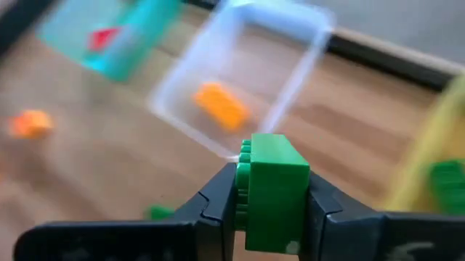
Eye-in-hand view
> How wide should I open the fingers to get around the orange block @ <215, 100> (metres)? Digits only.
0.035
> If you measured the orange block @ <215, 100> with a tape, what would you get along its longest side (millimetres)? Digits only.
69
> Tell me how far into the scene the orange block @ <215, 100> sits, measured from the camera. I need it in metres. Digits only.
0.289
